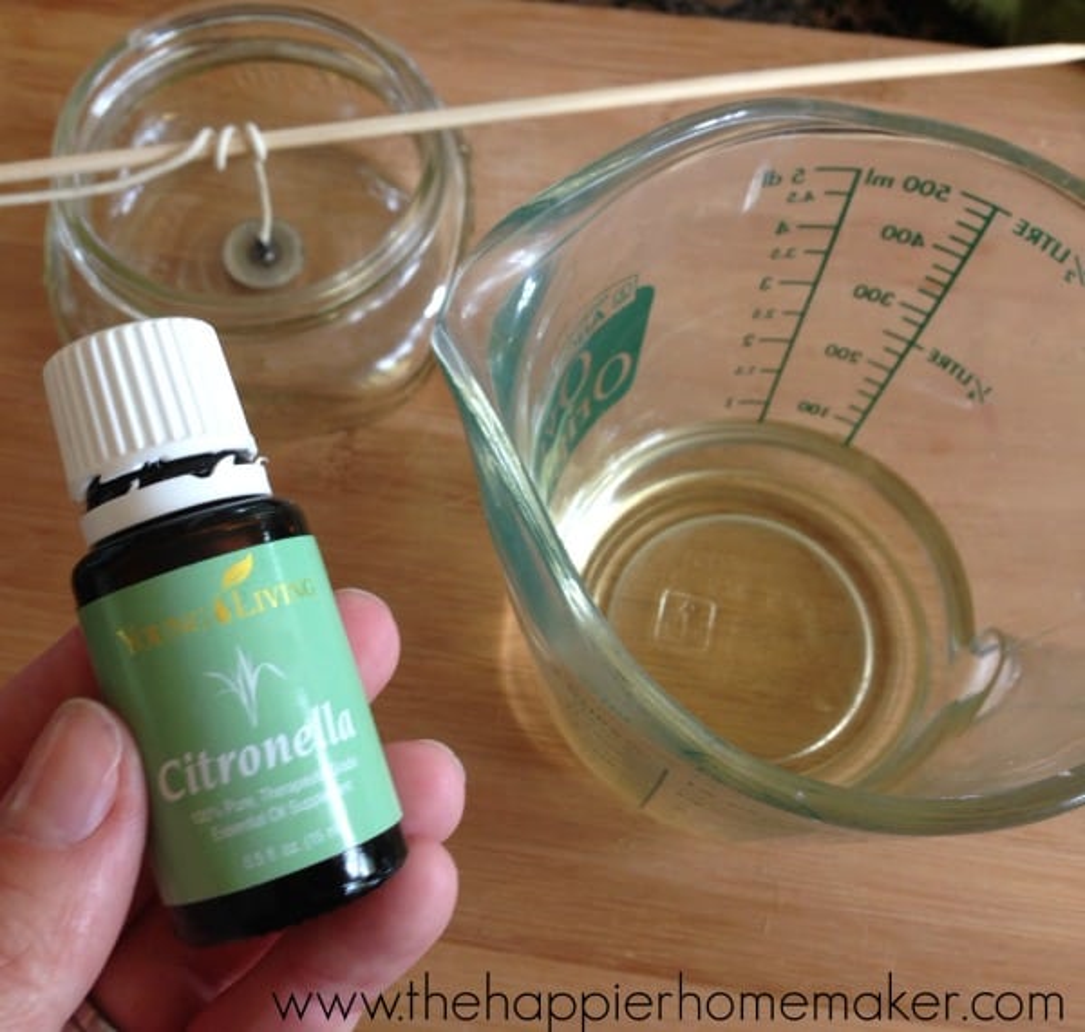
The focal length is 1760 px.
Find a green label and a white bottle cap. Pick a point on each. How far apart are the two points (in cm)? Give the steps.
Green label: pixel (243, 718), depth ≈ 20.6 cm
White bottle cap: pixel (149, 420), depth ≈ 21.0 cm
Gap across the image ≈ 3.7 cm
Depth gap = 21.0 - 20.6 = 0.4 cm
Distance = √(gap across the image² + depth gap²) = √(3.7² + 0.4²) = 3.7 cm
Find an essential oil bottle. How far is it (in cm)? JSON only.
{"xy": [219, 638], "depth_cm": 20.4}
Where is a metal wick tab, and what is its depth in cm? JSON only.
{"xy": [263, 255], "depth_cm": 30.0}
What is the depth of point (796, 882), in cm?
26.5
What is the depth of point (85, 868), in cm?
21.4
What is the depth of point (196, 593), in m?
0.203
